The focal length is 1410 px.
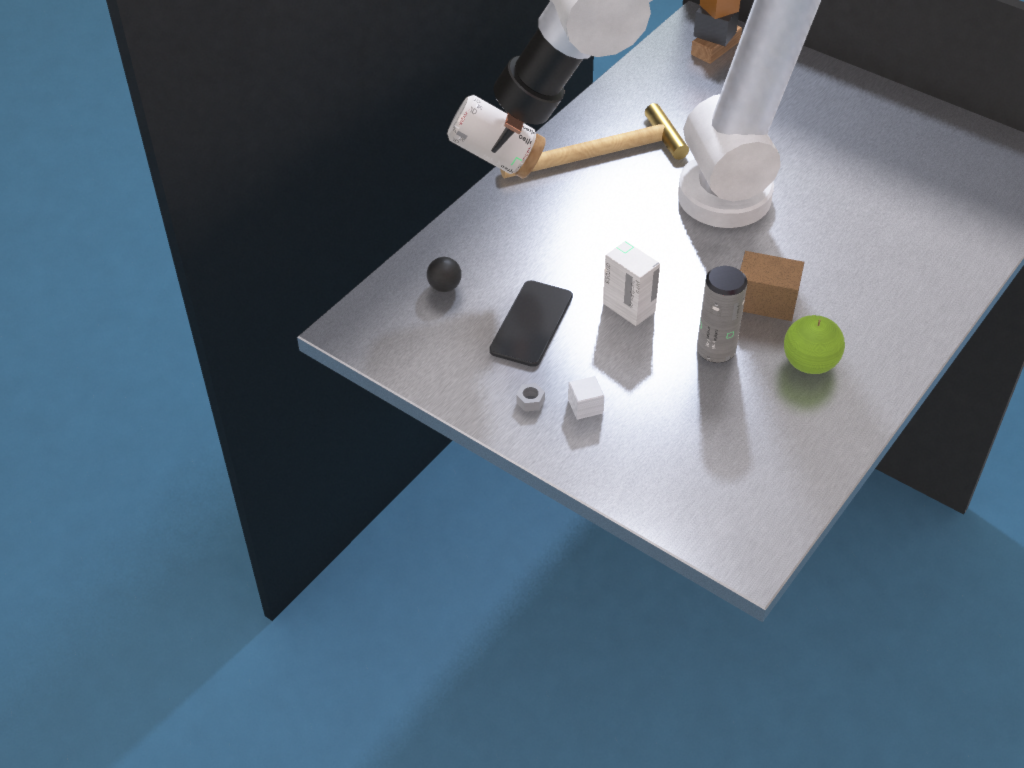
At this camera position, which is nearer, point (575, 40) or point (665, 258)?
point (575, 40)

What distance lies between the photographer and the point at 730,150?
193.7 cm

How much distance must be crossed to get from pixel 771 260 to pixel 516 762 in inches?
41.37

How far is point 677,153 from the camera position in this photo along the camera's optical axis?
2.13m

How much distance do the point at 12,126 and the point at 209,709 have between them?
1.84 meters

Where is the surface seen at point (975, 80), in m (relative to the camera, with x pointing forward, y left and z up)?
(2.175, -0.716, 0.469)

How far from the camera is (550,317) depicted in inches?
75.21

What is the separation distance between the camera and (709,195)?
203.4 centimetres

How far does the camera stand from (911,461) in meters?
2.80

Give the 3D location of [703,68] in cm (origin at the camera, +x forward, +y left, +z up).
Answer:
(229.5, -31.2, 51.4)

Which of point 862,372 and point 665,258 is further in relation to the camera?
point 665,258

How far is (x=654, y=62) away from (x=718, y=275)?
65.4cm

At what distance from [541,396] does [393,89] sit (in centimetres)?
64.4

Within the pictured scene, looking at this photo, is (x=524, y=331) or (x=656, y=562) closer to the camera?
(x=524, y=331)

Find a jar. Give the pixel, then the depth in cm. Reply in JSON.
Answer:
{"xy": [485, 132], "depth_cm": 185.2}

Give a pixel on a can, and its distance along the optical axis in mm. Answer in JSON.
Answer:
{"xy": [721, 313], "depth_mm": 1790}

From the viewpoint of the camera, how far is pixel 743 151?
194.4 centimetres

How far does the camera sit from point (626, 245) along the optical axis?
1881 millimetres

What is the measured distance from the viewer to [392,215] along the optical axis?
92.34 inches
